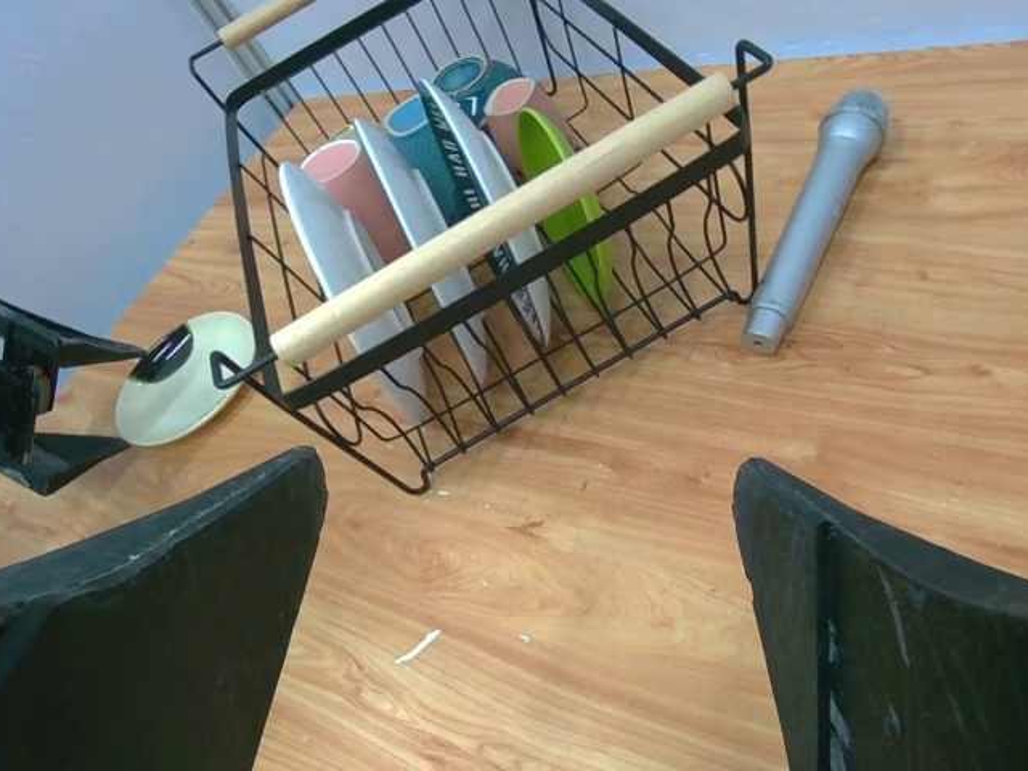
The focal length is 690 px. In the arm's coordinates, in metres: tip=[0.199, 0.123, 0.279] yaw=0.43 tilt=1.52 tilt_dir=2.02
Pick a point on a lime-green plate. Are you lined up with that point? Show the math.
Lime-green plate: pixel (543, 145)
Going straight down, the gripper lands at: (710, 715)
Error right in the picture: about -0.053 m
Error up in the picture: about 0.348 m
Picture right, in the arm's axes = (cos(yaw), sin(yaw)) = (cos(0.43), sin(0.43)) = (0.909, 0.417)
Picture up, in the arm's axes = (-sin(yaw), cos(yaw)) = (-0.417, 0.909)
Move = error right * picture right + error up * picture up = -0.053 * (0.909, 0.417) + 0.348 * (-0.417, 0.909) = (-0.193, 0.294) m
Goal = tip + move = (0.199, 0.123) + (-0.193, 0.294) = (0.006, 0.417) m
Distance to move = sqrt((-0.193)^2 + 0.294^2) = 0.352 m
Lined up (within 0.02 m)? 0.352 >= 0.02, so no
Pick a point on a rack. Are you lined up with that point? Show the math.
Rack: pixel (662, 199)
Going straight down, the gripper lands at: (710, 715)
Error right in the picture: about 0.026 m (measured parallel to the ground, though from here the point appears left of the landing spot)
Error up in the picture: about 0.225 m
Picture right, in the arm's axes = (cos(yaw), sin(yaw)) = (cos(0.43), sin(0.43)) = (0.909, 0.417)
Picture up, in the arm's axes = (-sin(yaw), cos(yaw)) = (-0.417, 0.909)
Move = error right * picture right + error up * picture up = 0.026 * (0.909, 0.417) + 0.225 * (-0.417, 0.909) = (-0.070, 0.215) m
Goal = tip + move = (0.199, 0.123) + (-0.070, 0.215) = (0.129, 0.338) m
Distance to move = sqrt((-0.070)^2 + 0.215^2) = 0.226 m
Lined up (within 0.02 m)? 0.226 >= 0.02, so no
